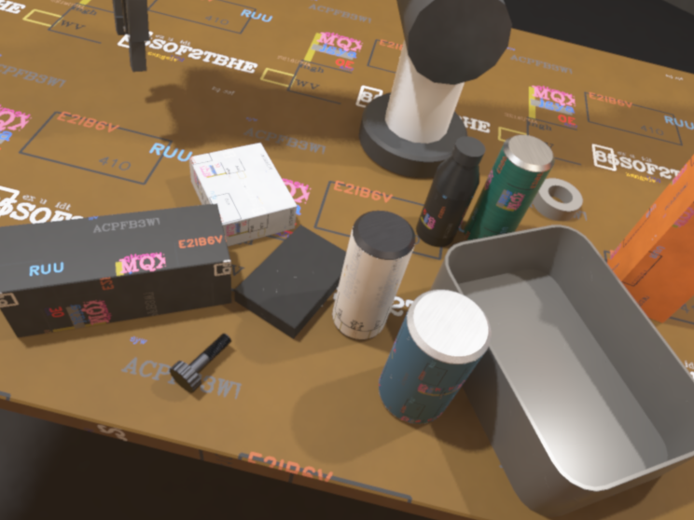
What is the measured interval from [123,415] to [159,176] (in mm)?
285

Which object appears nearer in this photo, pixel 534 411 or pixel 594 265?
pixel 534 411

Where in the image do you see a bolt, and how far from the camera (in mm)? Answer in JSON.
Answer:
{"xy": [198, 364], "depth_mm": 484}

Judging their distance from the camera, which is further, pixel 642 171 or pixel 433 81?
pixel 642 171

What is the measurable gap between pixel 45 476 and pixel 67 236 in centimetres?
86.4

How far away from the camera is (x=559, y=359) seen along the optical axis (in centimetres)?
56.4

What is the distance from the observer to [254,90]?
0.766 meters

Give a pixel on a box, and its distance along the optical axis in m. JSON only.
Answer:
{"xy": [293, 281], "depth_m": 0.552}

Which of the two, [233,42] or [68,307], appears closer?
[68,307]

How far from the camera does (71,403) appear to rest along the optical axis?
467 millimetres

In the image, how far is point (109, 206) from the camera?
603 millimetres

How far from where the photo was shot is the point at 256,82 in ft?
2.553

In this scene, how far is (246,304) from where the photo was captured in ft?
1.778

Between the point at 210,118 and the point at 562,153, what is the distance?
481 mm

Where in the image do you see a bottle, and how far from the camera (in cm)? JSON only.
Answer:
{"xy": [451, 193], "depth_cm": 57.3}

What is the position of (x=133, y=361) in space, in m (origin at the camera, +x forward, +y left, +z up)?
(0.498, 0.189, -0.090)

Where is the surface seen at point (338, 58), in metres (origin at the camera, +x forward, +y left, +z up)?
(0.846, 0.013, 0.303)

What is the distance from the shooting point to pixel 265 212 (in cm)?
58.1

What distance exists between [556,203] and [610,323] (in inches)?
7.18

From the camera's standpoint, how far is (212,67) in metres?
0.784
